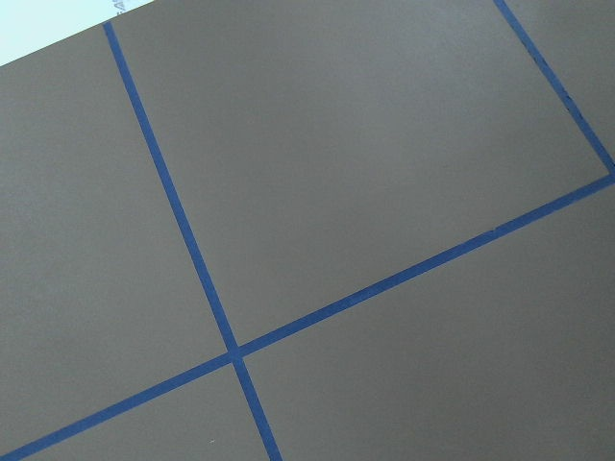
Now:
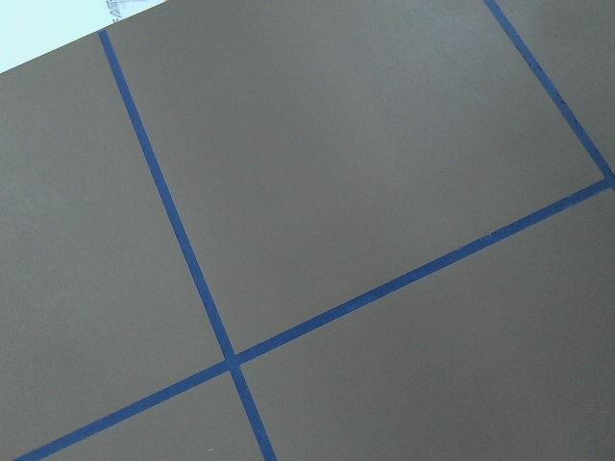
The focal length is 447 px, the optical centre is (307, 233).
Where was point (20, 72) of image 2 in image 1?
[24, 63]
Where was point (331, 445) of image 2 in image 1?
[333, 438]
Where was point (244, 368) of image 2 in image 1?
[247, 360]
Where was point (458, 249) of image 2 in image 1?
[462, 243]
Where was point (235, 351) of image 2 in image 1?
[238, 344]
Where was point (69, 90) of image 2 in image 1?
[73, 82]
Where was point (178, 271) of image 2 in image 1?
[181, 263]
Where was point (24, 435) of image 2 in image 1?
[26, 426]
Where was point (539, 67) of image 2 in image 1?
[545, 62]
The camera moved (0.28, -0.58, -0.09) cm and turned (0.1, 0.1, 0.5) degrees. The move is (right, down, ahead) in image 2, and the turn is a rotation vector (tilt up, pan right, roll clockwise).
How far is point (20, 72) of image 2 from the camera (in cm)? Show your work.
Same point in image 1: (24, 63)
Lens distortion: small
Corrected for the turn = (24, 63) rotated by (-0.1, -0.1, -0.5) degrees = (22, 66)
Parallax in y = 66 - 72 = -6 px, too small to triangulate
Depth by eye ~ 49.7 cm
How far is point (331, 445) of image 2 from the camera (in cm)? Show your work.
Same point in image 1: (333, 438)
Lens distortion: small
Corrected for the turn = (333, 438) rotated by (-0.1, -0.1, -0.5) degrees = (334, 439)
Parallax in y = 439 - 445 = -6 px, too small to triangulate
Depth by eye ~ 38.5 cm
